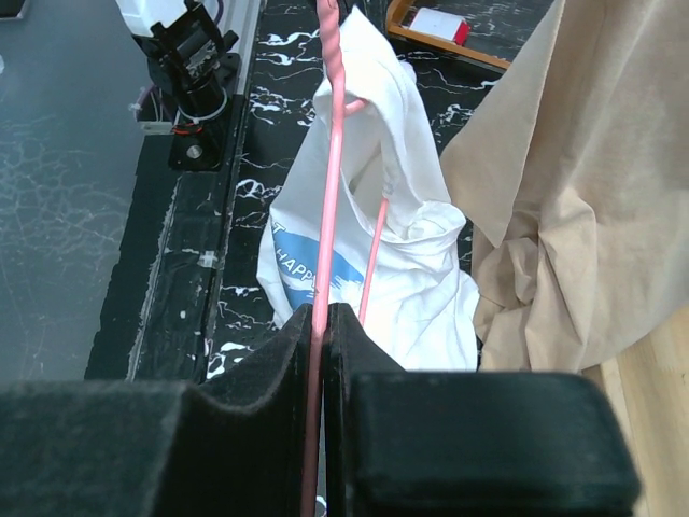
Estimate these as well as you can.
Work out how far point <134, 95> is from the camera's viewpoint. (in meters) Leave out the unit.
0.599
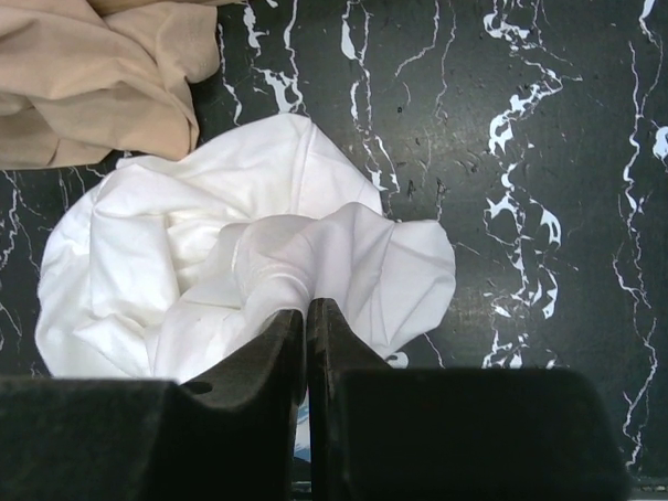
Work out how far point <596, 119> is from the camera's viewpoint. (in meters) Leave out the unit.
0.295
